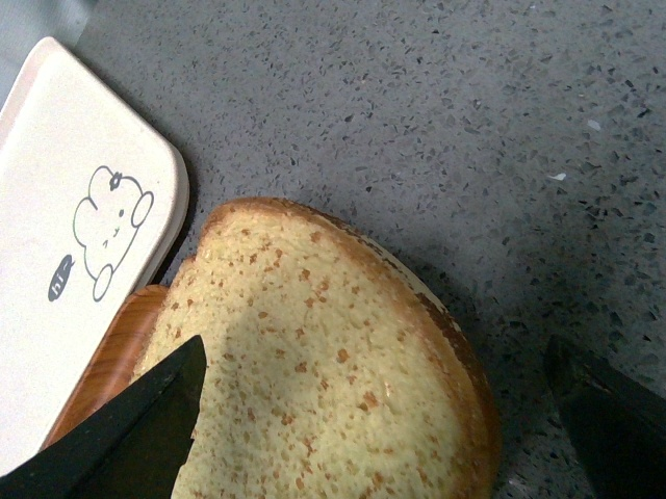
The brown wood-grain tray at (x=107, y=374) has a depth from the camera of 193 mm.
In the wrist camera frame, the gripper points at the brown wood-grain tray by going down.
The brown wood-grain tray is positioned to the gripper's left.
